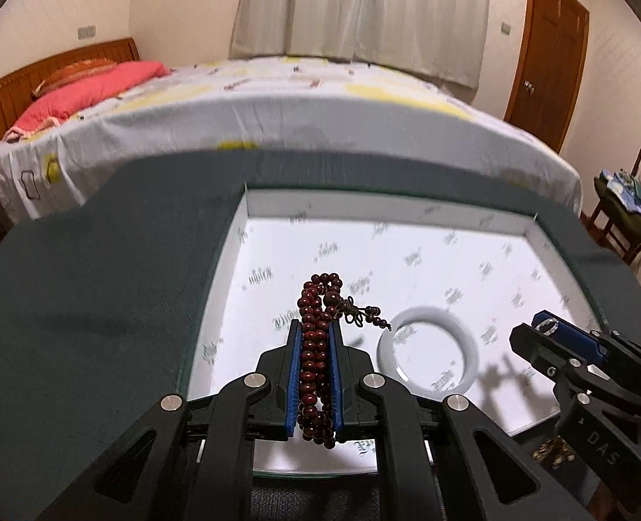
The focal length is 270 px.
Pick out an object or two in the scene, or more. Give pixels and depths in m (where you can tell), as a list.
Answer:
- white-lined tray (403, 207): 0.239 m
- white bangle (430, 350)
- dark red bead bracelet (316, 365)
- bed (272, 102): 0.396 m
- dark green table (97, 286): 0.167 m
- chair (624, 215)

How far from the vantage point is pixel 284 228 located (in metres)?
0.231

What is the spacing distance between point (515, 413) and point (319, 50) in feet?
6.000

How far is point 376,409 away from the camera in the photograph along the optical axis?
68 mm

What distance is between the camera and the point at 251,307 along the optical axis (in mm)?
173

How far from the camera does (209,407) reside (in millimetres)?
68

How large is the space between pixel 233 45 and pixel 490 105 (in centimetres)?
188.4

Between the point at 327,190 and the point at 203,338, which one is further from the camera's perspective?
the point at 327,190

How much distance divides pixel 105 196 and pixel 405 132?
0.472 metres

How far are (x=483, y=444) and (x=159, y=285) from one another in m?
0.211

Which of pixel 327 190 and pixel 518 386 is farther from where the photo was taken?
pixel 327 190

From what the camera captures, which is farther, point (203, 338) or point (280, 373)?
point (203, 338)

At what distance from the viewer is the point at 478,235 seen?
251 mm

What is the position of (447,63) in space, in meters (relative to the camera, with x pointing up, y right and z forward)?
(1.292, 0.844, 1.276)

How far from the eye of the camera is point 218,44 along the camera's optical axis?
1.277 m

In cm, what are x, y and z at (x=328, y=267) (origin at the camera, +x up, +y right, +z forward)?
(-0.5, 0.6, 20.3)

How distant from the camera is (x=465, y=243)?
0.239 metres

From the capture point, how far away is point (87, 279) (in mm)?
170
